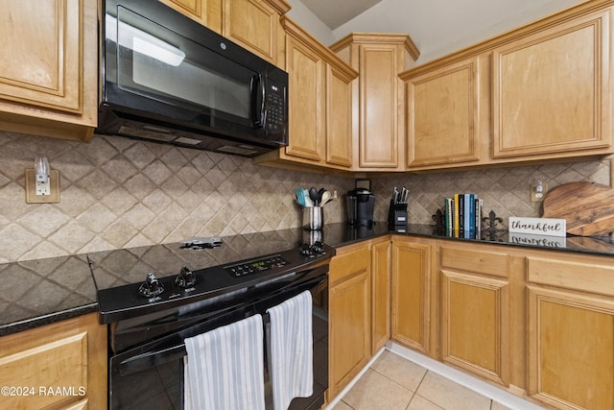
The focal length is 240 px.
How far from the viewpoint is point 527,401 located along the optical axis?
1.35 m

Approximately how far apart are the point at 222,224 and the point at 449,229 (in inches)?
67.9

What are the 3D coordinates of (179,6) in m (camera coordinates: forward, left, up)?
(1.00, 0.53, 0.83)

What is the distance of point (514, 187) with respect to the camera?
5.95 feet

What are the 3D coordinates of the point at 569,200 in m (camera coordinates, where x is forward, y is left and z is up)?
(1.58, -1.72, 0.03)

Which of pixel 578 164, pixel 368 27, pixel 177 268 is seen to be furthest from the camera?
pixel 368 27

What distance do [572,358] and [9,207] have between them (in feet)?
8.35

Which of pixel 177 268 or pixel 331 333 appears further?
pixel 331 333

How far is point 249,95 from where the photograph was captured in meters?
1.20

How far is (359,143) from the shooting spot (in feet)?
6.61

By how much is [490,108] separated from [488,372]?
1662mm

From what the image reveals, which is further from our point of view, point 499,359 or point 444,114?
point 444,114

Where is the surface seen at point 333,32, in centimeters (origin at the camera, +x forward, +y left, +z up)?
(263, -29, 188)

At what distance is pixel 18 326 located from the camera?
1.63 feet

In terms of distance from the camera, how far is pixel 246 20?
4.06ft

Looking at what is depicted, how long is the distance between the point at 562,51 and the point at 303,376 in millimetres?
2237

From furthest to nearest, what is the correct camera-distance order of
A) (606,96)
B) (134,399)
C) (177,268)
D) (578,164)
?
(578,164), (606,96), (177,268), (134,399)

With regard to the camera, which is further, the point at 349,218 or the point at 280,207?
the point at 349,218

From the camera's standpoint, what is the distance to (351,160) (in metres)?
2.01

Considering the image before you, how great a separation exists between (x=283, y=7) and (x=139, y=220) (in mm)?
1415

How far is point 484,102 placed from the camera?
1661 millimetres

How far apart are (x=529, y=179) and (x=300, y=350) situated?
6.48ft

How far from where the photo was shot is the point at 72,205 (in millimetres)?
1019
